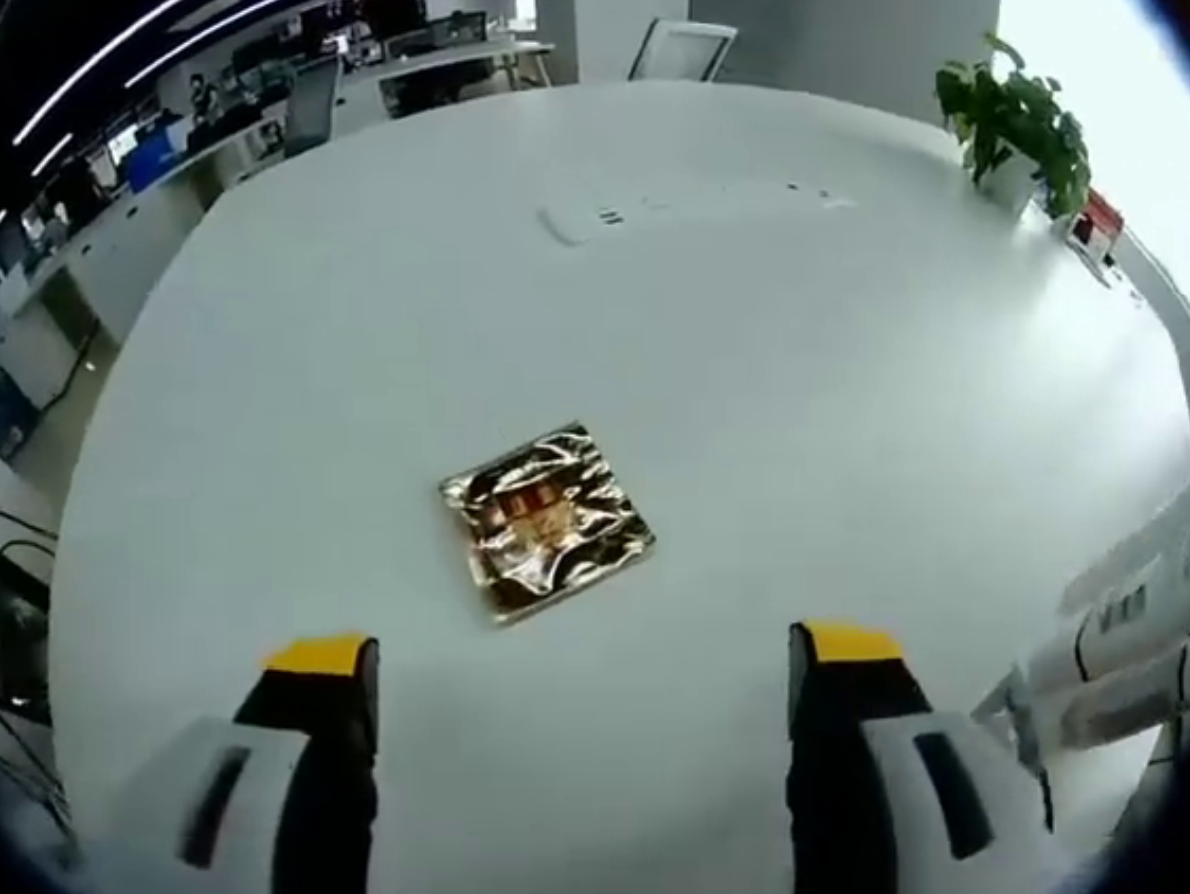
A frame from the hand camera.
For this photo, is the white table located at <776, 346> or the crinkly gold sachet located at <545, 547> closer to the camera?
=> crinkly gold sachet
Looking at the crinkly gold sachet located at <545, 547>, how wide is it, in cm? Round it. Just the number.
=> 6
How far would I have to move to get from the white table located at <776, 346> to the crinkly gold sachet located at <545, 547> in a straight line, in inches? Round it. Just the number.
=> 6
